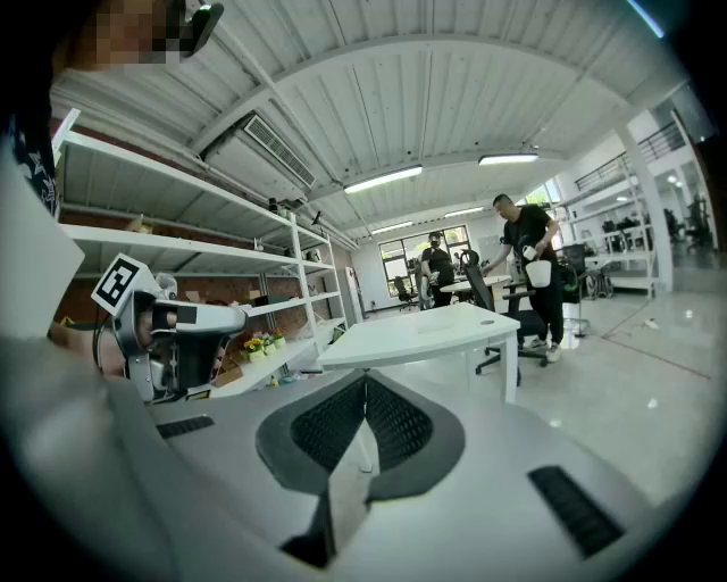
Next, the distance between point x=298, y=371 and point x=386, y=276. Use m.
4.445m
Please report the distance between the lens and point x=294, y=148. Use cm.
177.1cm
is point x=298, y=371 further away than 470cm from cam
no
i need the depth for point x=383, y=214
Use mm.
4453mm
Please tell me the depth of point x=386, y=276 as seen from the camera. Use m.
5.839m
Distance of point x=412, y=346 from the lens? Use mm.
622mm
